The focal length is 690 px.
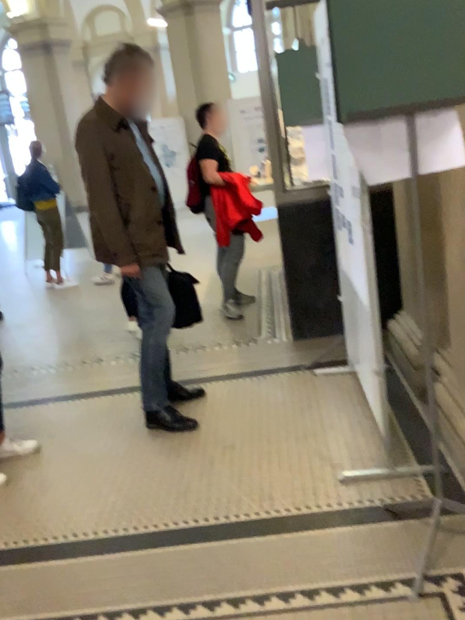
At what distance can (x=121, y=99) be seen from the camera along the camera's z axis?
3.44 metres

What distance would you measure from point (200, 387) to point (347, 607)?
2176 millimetres

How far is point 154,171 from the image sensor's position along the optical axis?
362 cm

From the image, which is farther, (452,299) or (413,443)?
(413,443)

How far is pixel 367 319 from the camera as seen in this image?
315 cm

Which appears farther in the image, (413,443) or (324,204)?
(324,204)

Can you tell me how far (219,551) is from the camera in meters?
2.49

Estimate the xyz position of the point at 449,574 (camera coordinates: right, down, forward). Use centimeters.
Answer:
(68, 83, 217)

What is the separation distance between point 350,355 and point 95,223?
1.42m

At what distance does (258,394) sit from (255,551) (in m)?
1.55

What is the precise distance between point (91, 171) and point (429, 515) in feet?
7.28

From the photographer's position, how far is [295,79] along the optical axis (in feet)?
12.5

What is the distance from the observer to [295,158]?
3.97 m

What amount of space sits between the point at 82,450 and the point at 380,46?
8.04 ft

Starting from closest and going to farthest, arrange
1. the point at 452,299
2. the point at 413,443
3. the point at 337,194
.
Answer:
the point at 337,194
the point at 452,299
the point at 413,443

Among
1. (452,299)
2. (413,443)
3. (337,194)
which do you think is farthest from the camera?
(413,443)

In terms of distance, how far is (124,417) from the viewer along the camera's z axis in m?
3.91

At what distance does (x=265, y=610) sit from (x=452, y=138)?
156cm

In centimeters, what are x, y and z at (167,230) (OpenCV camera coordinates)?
(-35, -43, 378)

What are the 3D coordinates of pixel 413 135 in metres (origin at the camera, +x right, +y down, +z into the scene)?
(0.54, -0.52, 2.06)

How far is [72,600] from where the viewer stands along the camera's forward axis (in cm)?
232

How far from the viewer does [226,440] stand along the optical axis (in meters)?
3.40
